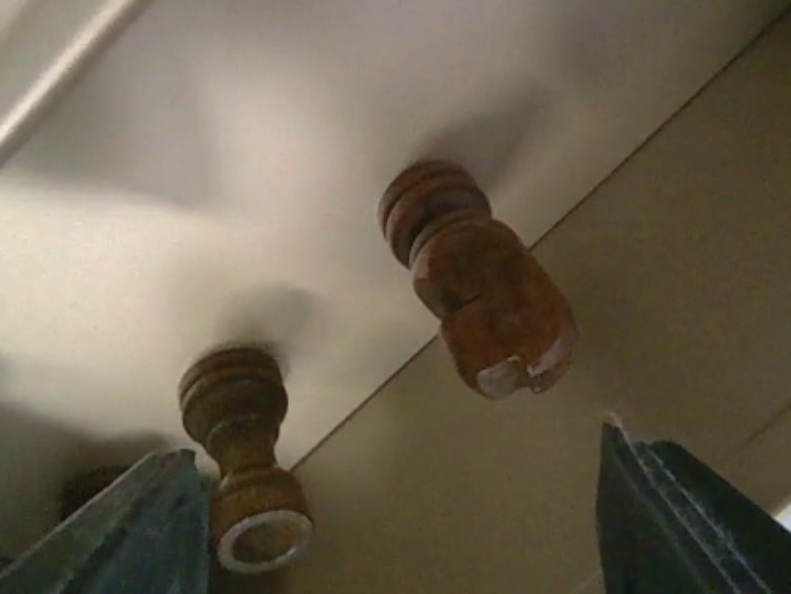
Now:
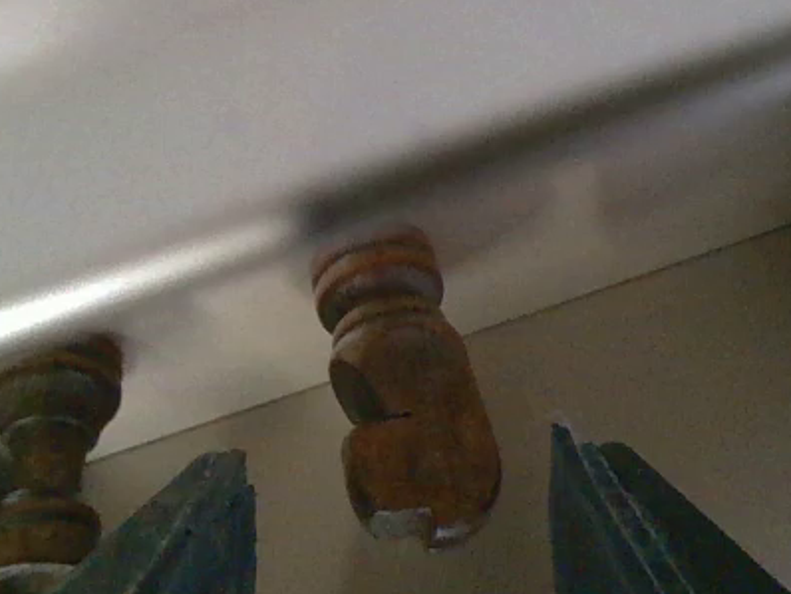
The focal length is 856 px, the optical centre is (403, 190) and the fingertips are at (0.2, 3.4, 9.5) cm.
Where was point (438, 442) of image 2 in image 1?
[508, 305]
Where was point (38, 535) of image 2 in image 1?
[247, 498]
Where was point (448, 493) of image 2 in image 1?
[528, 339]
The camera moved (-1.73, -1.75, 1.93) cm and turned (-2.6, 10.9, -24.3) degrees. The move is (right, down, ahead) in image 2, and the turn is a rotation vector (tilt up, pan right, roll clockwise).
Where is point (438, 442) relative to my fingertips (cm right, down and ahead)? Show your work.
Match in image 1: (508, 305)
Lens distortion: small
Without the rotation = (508, 305) rotated by (2.6, -10.9, 24.3) degrees = (301, 265)
Parallax in y = 265 - 442 = -177 px
Pixels from centre = 265 - 190 = 75 px
Depth = (focal length * move down - pixels from centre * move ahead) / parallax = (856 * (-1.75) - 75 * 1.93) / (-177) = (-1498 - 144.75) / (-177) = -1642.75 / (-177) = 9.3 cm
Right of the camera = (x - centre x) * depth / focal length = (438 - 403) * 9.3 / 856 = 0.4 cm
Down from the camera = (y - centre y) * depth / focal length = (442 - 190) * 9.3 / 856 = 2.7 cm
Offset = (right, down, depth) - fingertips = (0.4, 2.7, 9.3) - (0.2, 3.4, 9.5) = (0.2, -0.7, -0.2) cm
Between the fingers? yes
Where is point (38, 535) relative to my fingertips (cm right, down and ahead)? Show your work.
Match in image 1: (247, 498)
Lens distortion: small
Without the rotation = (247, 498) rotated by (2.6, -10.9, 24.3) degrees = (-36, 344)
Parallax in y = 344 - 535 = -191 px
Pixels from centre = 344 - 190 = 154 px
Depth = (focal length * move down - pixels from centre * move ahead) / parallax = (856 * (-1.75) - 154 * 1.93) / (-191) = (-1498 - 297.22) / (-191) = -1795.22 / (-191) = 9.4 cm
Right of the camera = (x - centre x) * depth / focal length = (38 - 403) * 9.4 / 856 = -4.0 cm
Down from the camera = (y - centre y) * depth / focal length = (535 - 190) * 9.4 / 856 = 3.8 cm
Offset = (right, down, depth) - fingertips = (-4.0, 3.8, 9.4) - (0.2, 3.4, 9.5) = (-4.2, 0.4, -0.1) cm
Between the fingers? maybe
